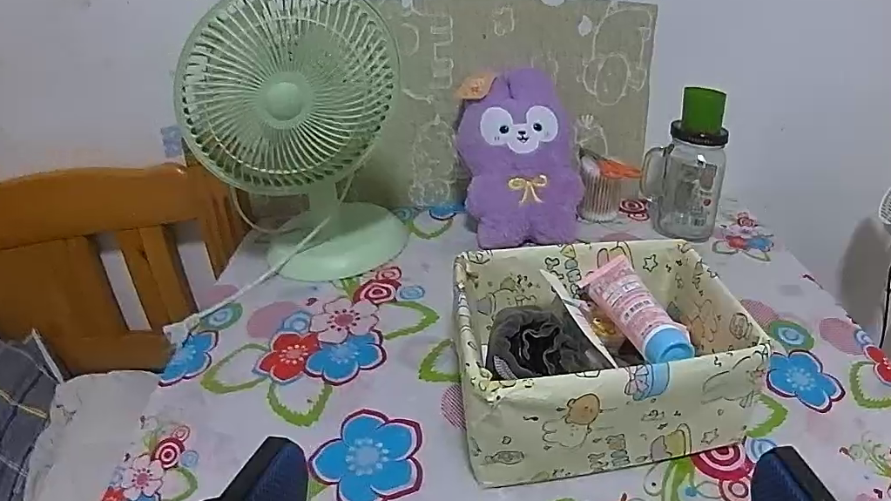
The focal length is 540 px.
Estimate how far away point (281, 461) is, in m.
0.099
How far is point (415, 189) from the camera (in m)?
0.721
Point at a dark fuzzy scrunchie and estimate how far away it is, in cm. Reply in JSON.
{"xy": [534, 344], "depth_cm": 33.9}
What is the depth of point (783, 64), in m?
0.683
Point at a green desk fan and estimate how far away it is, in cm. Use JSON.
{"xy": [289, 116], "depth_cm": 42.2}
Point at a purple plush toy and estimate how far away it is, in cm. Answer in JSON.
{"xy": [520, 168], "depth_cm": 59.9}
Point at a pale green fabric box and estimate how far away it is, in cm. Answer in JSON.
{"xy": [607, 429], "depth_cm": 31.8}
